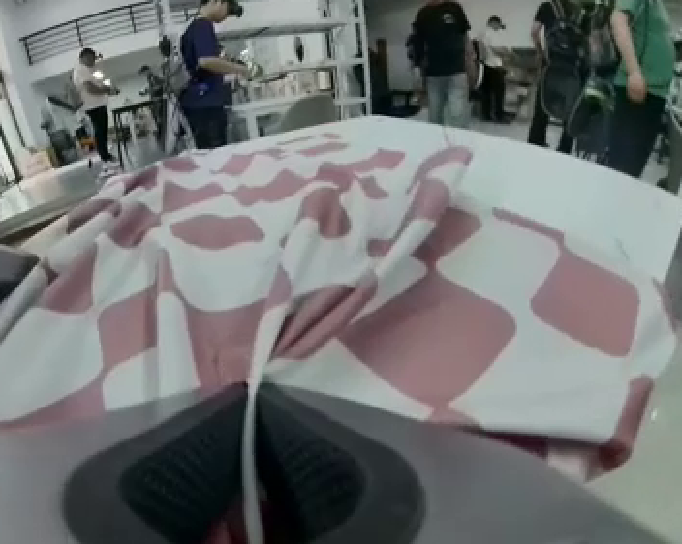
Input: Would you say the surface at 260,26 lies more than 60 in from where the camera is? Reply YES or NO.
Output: YES
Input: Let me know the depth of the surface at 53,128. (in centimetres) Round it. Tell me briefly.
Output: The range from the camera to the surface at 53,128 is 396 cm.
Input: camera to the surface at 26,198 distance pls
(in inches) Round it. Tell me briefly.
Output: The distance between the lens and the surface at 26,198 is 99 in.
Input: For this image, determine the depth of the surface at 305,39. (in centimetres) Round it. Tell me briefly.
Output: The distance from the camera to the surface at 305,39 is 474 cm.
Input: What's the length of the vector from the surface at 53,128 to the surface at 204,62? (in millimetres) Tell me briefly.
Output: distance from the surface at 53,128 to the surface at 204,62 is roughly 6310 mm
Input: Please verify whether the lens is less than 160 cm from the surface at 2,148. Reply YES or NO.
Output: NO
